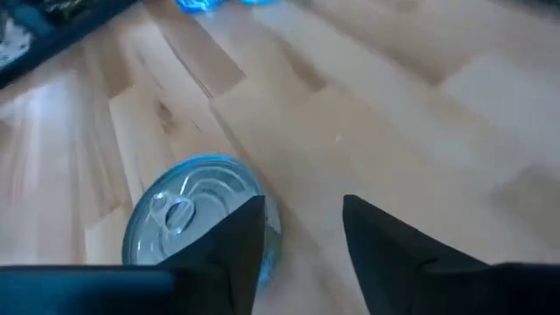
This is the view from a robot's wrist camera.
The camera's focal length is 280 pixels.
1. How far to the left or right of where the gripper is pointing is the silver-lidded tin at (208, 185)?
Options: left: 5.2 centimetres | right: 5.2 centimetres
left: 5.2 centimetres
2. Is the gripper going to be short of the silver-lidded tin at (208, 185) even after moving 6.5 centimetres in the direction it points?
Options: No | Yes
No
